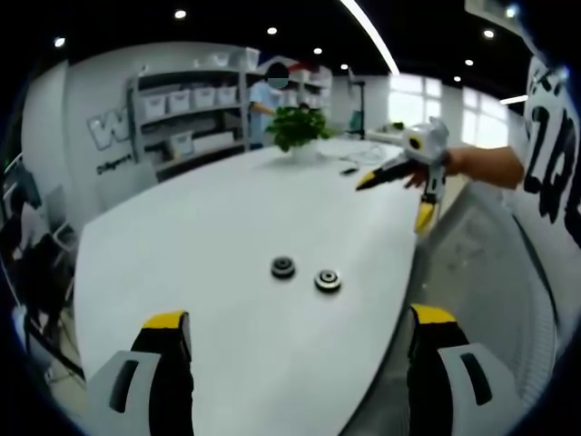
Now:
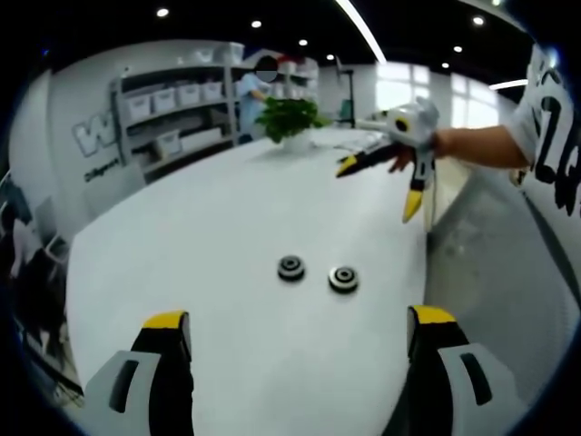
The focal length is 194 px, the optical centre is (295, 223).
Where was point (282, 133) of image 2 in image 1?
[290, 143]
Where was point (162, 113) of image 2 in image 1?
[177, 113]
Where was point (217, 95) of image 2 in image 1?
[231, 100]
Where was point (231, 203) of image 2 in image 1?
[237, 206]
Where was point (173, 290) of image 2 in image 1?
[178, 279]
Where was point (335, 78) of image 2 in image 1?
[346, 89]
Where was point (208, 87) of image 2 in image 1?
[223, 91]
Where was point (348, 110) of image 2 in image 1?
[358, 121]
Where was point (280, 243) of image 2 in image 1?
[277, 246]
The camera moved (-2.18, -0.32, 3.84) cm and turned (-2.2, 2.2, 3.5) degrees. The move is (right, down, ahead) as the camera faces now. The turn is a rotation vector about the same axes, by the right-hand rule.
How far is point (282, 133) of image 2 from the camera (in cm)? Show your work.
In image 1: (290, 143)
Lens distortion: too large to triangulate
Estimated depth: about 85.3 cm
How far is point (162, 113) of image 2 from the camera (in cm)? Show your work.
In image 1: (177, 113)
Lens distortion: too large to triangulate
Estimated depth: about 142.0 cm
